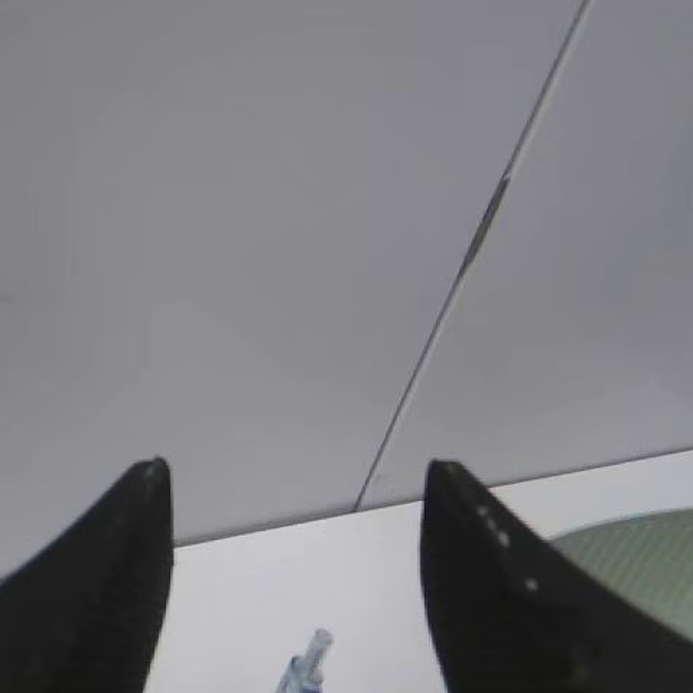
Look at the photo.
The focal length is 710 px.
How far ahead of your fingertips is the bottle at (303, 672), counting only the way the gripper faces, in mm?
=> 56 mm more.
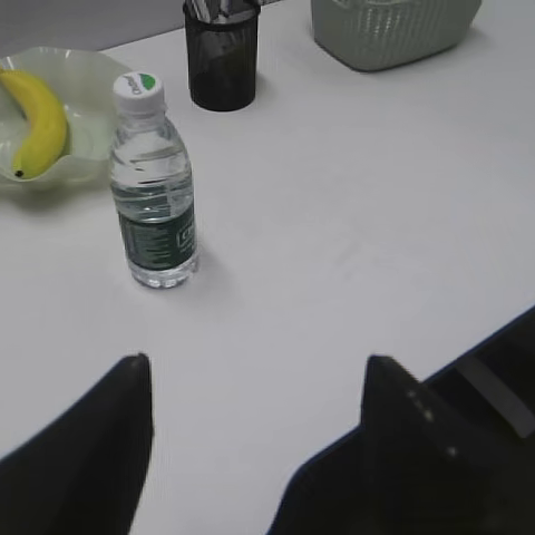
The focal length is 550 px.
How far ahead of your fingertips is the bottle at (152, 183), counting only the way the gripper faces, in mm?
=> 260 mm more.
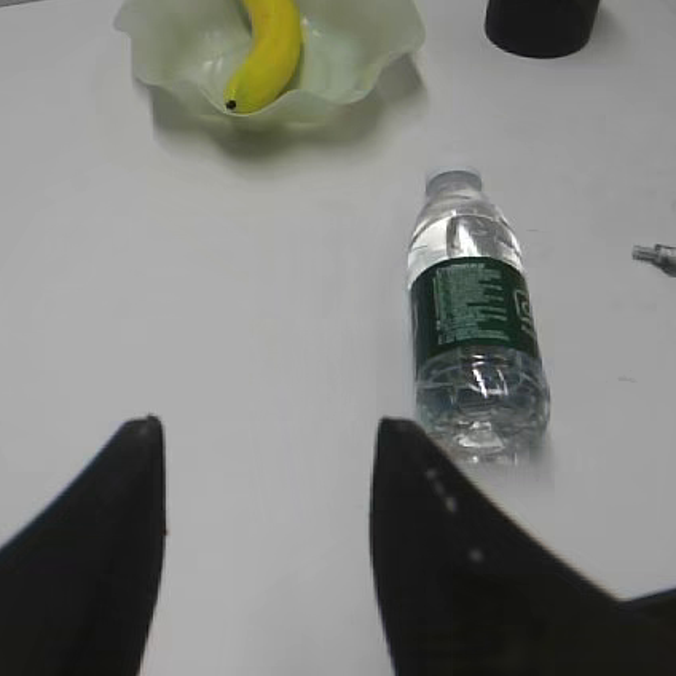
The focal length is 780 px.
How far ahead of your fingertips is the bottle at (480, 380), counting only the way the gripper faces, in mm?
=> 209 mm more.
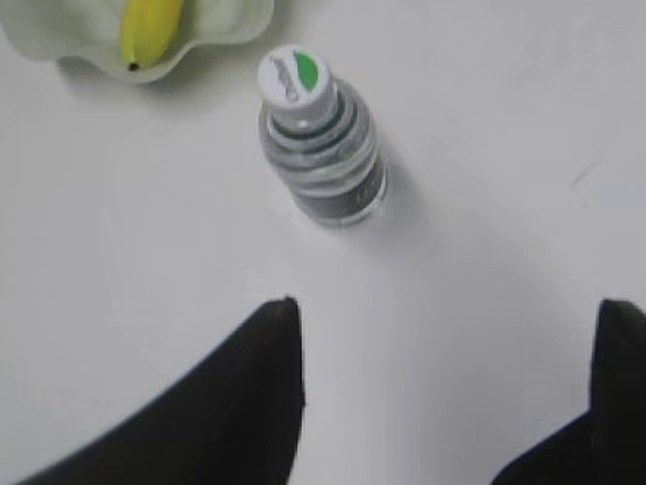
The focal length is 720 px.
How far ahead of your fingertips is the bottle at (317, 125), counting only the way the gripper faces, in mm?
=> 211 mm more.
